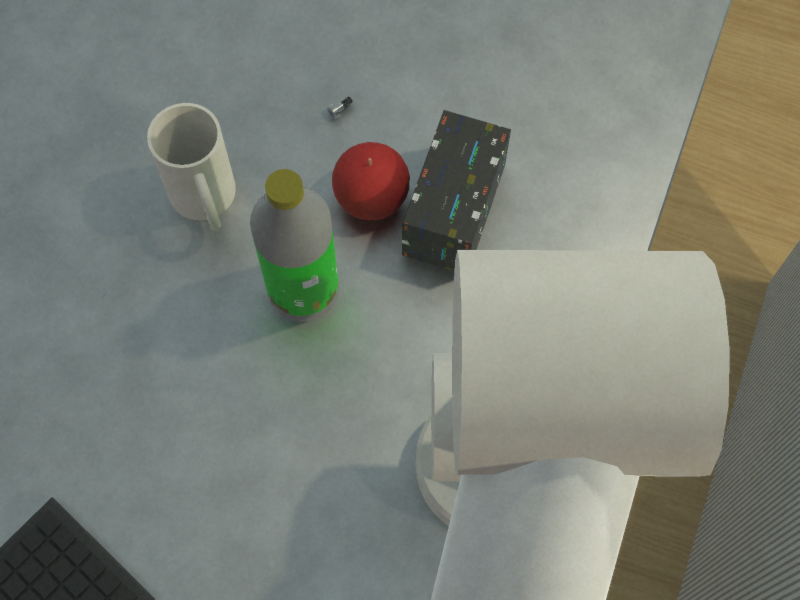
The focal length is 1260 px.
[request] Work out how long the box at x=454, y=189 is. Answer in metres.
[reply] Approximately 0.142 meters.
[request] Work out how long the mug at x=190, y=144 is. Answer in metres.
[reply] Approximately 0.120 meters.
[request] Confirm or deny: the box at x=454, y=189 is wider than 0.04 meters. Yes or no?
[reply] Yes.
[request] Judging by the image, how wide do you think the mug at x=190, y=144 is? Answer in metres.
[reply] Approximately 0.063 meters.
